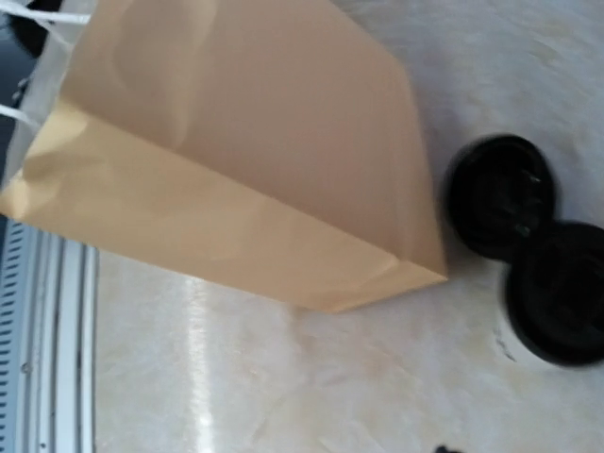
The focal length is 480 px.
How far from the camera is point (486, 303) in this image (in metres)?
0.377

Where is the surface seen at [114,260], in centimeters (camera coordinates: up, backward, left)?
(-3.3, -46.7, 18.4)

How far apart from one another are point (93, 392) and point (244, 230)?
28.1cm

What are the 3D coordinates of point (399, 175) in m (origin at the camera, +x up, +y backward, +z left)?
(0.036, -0.334, -0.072)

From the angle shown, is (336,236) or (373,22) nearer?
(336,236)

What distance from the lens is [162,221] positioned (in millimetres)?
216

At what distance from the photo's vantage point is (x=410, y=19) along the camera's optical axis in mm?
535

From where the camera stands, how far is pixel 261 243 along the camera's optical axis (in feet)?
0.821

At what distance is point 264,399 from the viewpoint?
0.379 m

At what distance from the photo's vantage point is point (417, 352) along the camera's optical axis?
371 millimetres

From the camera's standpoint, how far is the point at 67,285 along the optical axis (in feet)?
1.523

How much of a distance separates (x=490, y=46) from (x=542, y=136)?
12.9cm

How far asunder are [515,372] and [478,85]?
290mm

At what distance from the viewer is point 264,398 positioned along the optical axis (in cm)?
37.9

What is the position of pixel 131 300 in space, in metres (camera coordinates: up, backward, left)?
(-0.070, -0.443, 0.158)

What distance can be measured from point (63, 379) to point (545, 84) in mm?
565

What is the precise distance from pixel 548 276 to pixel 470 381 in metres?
0.131

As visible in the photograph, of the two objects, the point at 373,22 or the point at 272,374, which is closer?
the point at 272,374

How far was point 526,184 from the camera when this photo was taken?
352mm

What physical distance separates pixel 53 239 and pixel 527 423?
19.30 inches

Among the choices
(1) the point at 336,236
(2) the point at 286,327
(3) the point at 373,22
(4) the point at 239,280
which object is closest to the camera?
(1) the point at 336,236

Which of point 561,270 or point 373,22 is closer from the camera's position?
point 561,270

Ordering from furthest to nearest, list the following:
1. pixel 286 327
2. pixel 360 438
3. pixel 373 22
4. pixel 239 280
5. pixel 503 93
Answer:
pixel 373 22
pixel 503 93
pixel 286 327
pixel 360 438
pixel 239 280
